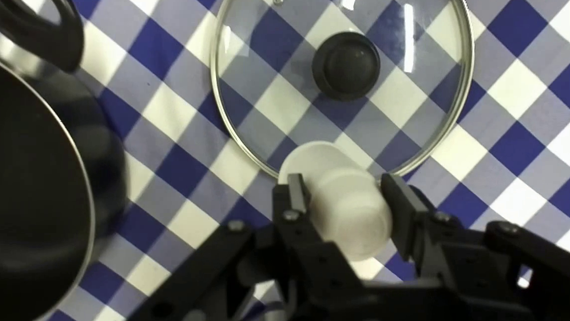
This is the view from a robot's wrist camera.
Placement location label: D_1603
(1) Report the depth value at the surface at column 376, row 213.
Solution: around 5.9 inches
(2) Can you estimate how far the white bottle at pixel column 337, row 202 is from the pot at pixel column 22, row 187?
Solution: around 14.0 inches
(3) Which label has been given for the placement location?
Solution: The label given for the placement location is D_1603.
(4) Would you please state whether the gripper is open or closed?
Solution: Partly open
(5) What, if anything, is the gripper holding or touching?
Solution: The gripper appears to be holding a smooth, rounded white object between its fingers.
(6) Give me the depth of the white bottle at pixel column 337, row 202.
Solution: around 5.9 inches
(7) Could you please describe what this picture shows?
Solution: The picture shows a black gripper with a smooth white object between its fingers, above a blue and white checkered tablecloth on which a glass lid with a black knob and a dark pot are placed.
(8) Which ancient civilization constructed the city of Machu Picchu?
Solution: The Inca civilization
